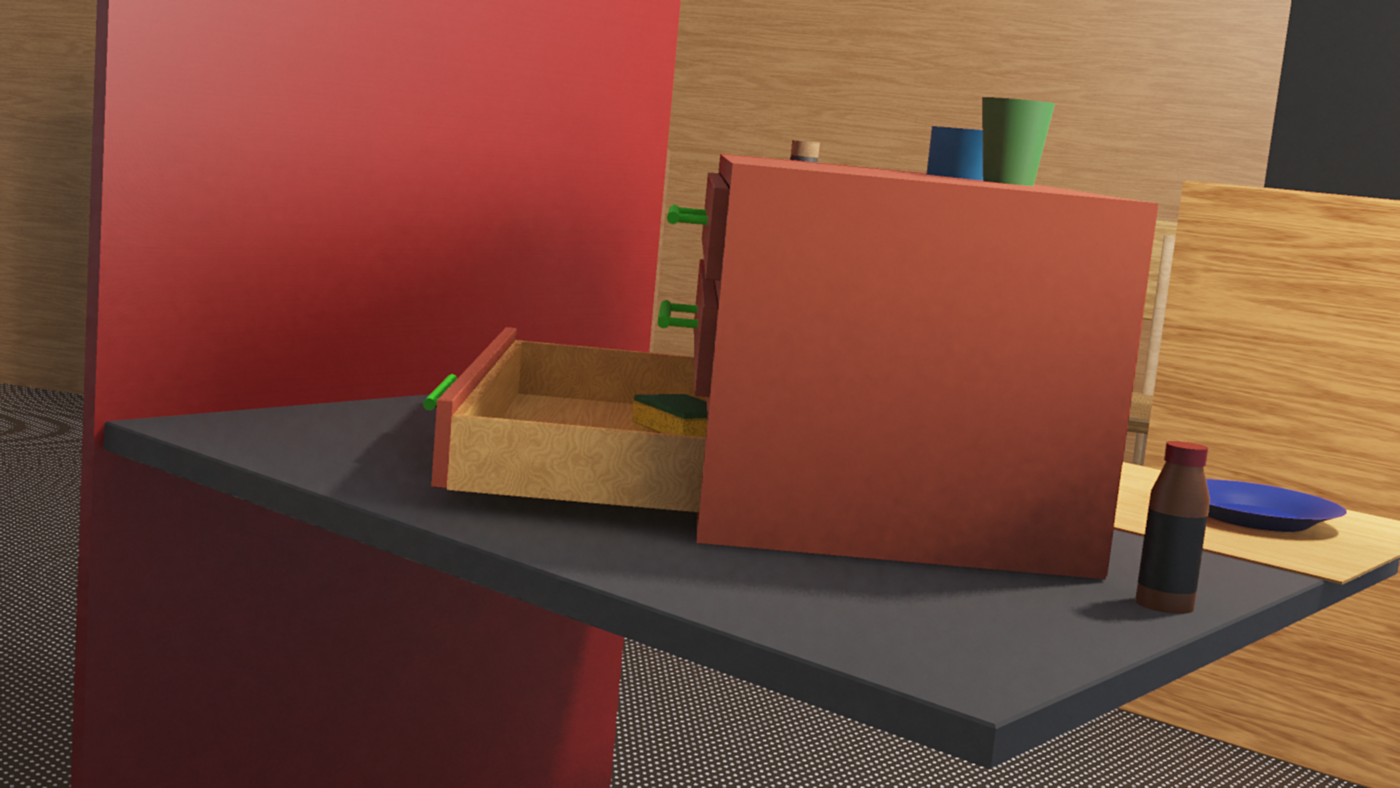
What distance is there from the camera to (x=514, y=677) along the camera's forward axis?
1982 mm

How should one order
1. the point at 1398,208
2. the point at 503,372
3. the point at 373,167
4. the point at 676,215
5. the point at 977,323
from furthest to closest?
the point at 1398,208 → the point at 373,167 → the point at 503,372 → the point at 676,215 → the point at 977,323

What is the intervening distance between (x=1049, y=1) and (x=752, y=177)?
3.104 m

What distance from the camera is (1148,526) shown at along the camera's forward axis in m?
1.193

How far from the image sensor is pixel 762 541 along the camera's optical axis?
124.9 centimetres

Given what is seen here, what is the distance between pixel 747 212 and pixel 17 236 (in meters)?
4.224

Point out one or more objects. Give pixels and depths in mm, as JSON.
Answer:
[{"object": "sponge", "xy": [671, 413], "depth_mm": 1552}, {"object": "cup", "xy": [1013, 139], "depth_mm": 1480}]

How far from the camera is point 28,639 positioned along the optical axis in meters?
2.750

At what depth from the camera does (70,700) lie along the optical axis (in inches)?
98.44

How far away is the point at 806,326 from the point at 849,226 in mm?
81

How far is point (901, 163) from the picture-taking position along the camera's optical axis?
421.7 centimetres

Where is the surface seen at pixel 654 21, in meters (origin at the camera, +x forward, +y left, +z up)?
(1.971, 0.055, 0.452)

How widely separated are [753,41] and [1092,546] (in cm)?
319.5

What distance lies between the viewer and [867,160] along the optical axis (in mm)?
4237

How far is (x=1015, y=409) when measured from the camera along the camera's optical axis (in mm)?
1233

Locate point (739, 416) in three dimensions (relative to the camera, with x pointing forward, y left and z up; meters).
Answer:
(1.233, -0.030, -0.017)

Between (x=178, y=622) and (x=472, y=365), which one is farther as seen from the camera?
(x=178, y=622)

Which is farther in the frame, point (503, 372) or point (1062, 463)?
point (503, 372)
